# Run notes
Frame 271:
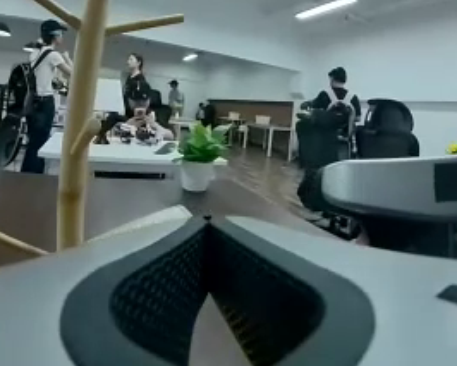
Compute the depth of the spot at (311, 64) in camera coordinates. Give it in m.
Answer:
5.53
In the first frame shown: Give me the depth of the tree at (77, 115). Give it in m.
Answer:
0.17
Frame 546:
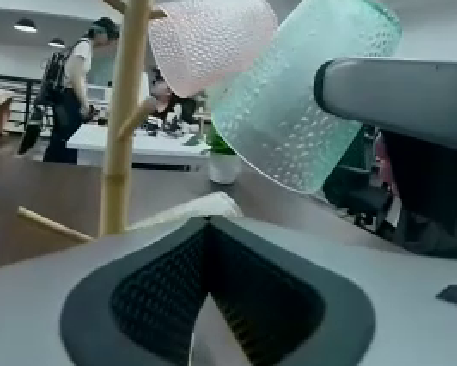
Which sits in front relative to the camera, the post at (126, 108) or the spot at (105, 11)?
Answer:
post at (126, 108)
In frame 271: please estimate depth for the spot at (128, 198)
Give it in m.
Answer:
0.69
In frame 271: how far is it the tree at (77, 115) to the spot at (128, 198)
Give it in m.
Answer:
0.55
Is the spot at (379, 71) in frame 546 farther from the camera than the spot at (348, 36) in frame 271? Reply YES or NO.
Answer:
NO
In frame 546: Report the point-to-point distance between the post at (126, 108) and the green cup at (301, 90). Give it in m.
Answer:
0.12
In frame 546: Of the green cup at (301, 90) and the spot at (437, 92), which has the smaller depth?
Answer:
spot at (437, 92)
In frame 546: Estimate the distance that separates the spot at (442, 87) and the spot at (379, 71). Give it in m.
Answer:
0.02
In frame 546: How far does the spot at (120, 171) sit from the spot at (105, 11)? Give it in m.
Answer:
4.65
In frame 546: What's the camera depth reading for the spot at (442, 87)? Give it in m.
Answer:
0.07
